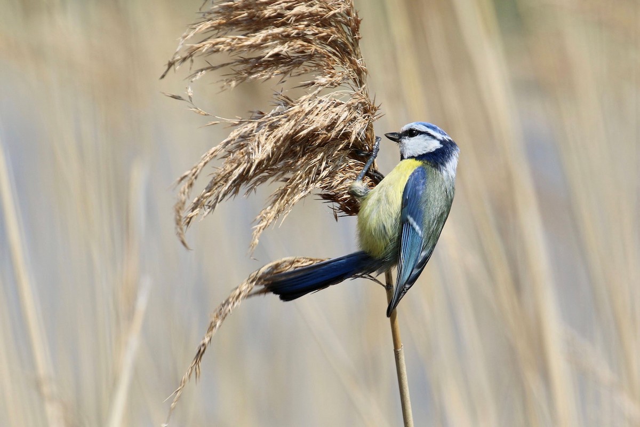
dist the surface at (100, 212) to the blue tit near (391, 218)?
Approximately 5.4 inches.
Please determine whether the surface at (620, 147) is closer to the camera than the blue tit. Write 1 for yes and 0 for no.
0
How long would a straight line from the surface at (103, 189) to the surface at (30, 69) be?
Approximately 2.7 inches.
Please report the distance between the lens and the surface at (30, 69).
Approximately 16.9 inches.
